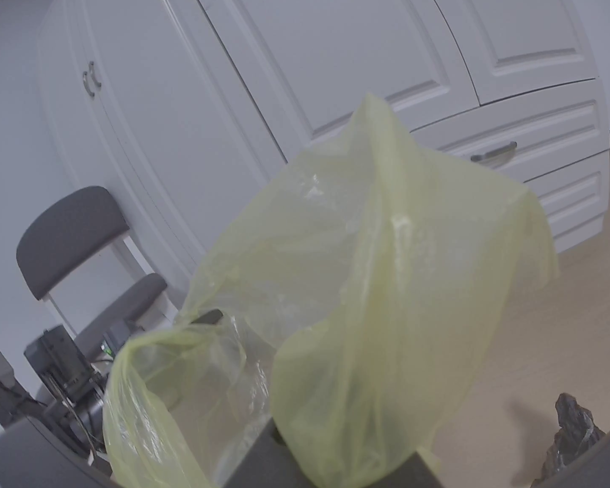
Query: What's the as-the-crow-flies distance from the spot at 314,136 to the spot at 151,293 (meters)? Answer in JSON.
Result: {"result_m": 0.411}
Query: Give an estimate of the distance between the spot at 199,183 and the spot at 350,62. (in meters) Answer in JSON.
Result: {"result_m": 0.417}
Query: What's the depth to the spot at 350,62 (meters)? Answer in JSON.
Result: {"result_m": 0.318}
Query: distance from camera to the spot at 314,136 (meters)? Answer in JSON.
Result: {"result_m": 0.397}
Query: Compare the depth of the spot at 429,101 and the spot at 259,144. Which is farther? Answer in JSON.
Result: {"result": "spot at 259,144"}
